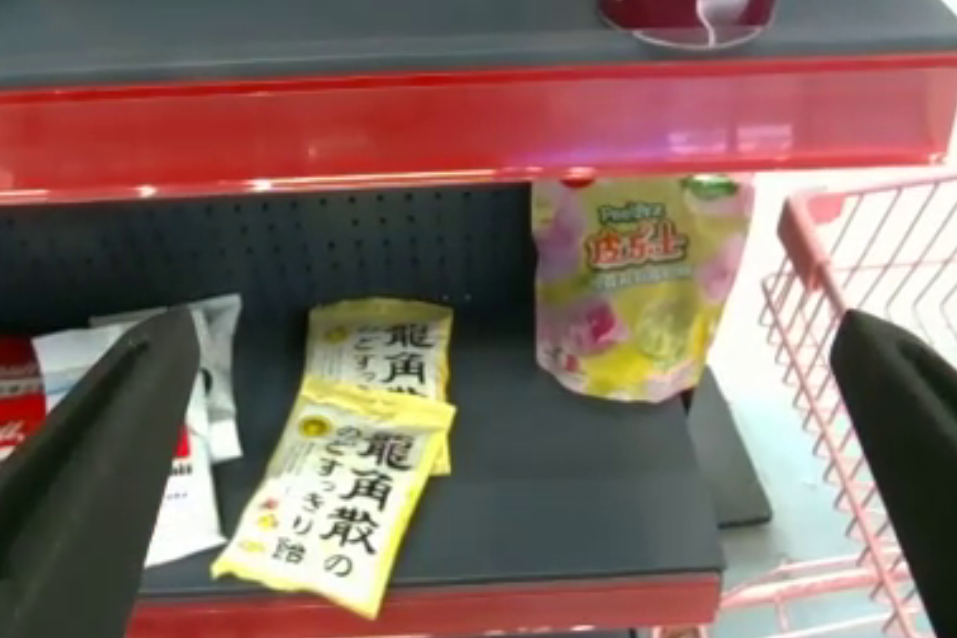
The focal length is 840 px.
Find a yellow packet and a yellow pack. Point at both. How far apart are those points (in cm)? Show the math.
Yellow packet: pixel (330, 507), depth ≈ 62.6 cm
Yellow pack: pixel (639, 236), depth ≈ 64.7 cm
Gap across the image ≈ 31.3 cm
Depth gap = 64.7 − 62.6 = 2.1 cm
Straight-line distance = √(gap across the image² + depth gap²) = √(31.3² + 2.1²) = 31.4 cm
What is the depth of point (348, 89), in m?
0.29
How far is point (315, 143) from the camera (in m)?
0.30
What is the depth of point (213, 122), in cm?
29.7
